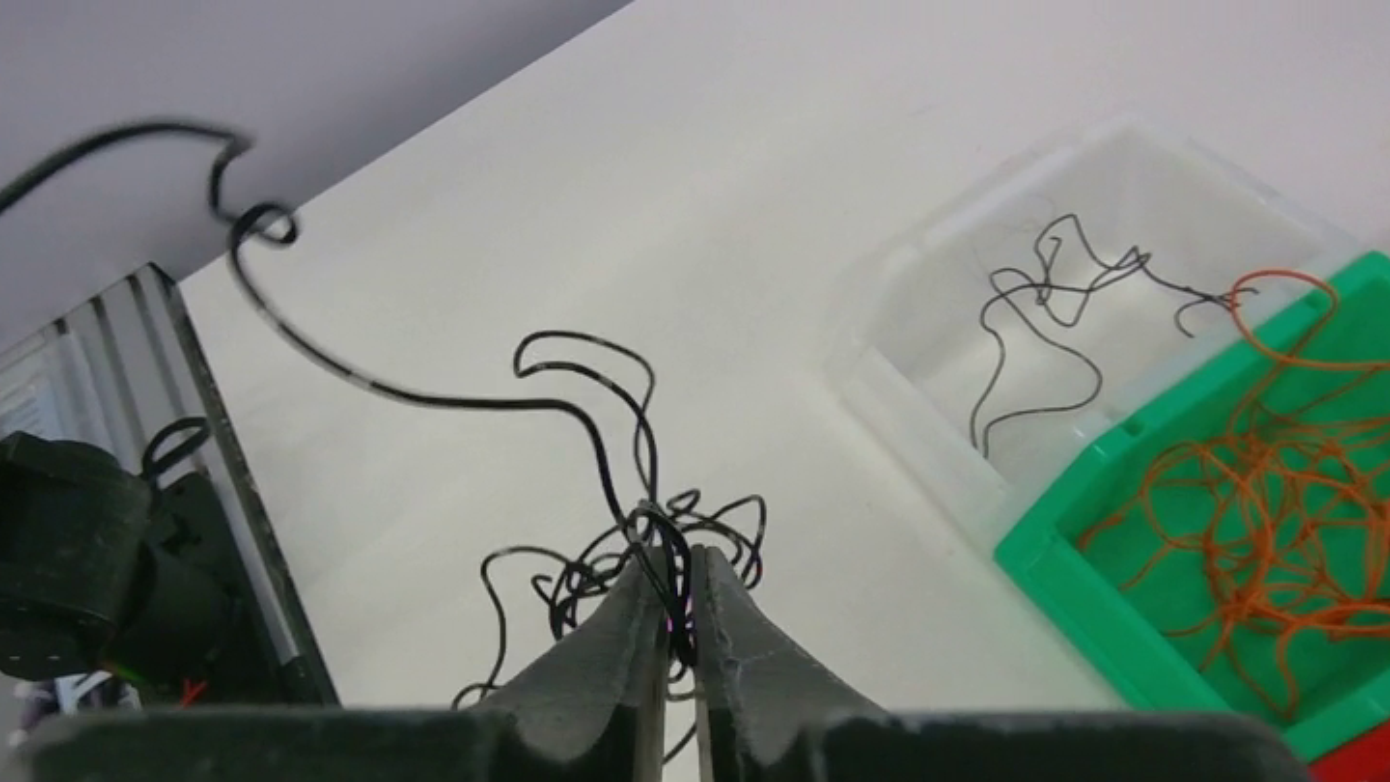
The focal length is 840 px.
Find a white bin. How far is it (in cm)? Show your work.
Location: (1157, 197)
Endpoints: (882, 440), (1226, 163)
Size in the image = √((1226 − 882)² + (440 − 163)²) = 442 px
Actual size ≈ 18.6 cm
Distance = focal length × actual size / size in the image = 840 × 18.6 / 442 = 35.3 cm
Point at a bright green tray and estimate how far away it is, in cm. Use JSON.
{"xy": [1362, 676], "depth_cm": 26.8}
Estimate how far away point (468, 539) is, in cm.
44.0
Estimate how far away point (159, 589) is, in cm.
38.6
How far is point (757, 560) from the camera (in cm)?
40.0
